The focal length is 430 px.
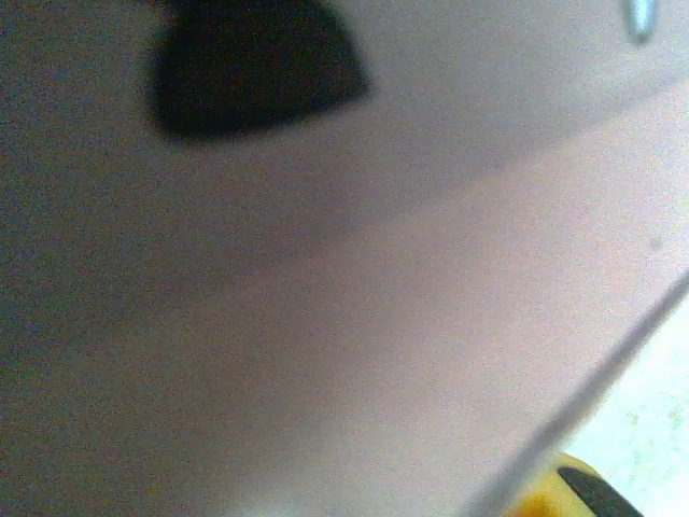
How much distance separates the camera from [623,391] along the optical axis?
248mm

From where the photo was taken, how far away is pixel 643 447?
27.9cm

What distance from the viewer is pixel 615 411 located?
9.61 inches

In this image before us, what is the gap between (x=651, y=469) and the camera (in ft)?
0.967

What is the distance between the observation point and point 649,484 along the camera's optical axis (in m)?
0.295

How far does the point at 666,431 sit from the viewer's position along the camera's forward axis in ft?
1.001

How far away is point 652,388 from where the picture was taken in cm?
27.7

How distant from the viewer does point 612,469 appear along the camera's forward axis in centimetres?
25.2

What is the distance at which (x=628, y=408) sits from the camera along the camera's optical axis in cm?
25.5

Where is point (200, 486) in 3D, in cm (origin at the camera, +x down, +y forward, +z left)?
(3.1, 5.8, 1.9)
